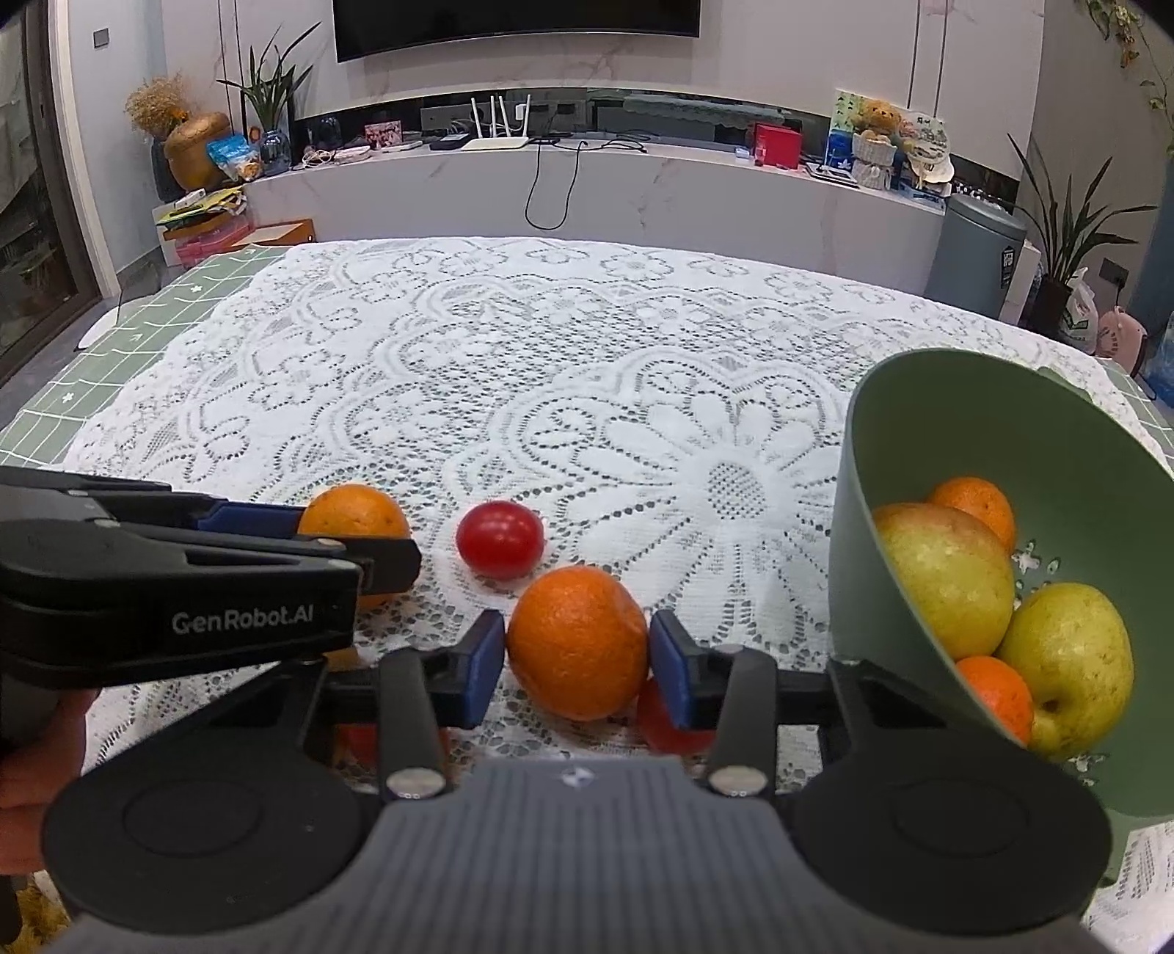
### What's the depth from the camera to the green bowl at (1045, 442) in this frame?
18.6 centimetres

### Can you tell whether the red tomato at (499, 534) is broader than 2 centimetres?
yes

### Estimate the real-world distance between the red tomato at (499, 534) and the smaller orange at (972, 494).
19.5 centimetres

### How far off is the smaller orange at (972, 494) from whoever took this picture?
18.7 centimetres

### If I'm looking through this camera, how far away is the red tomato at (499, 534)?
19.9 centimetres

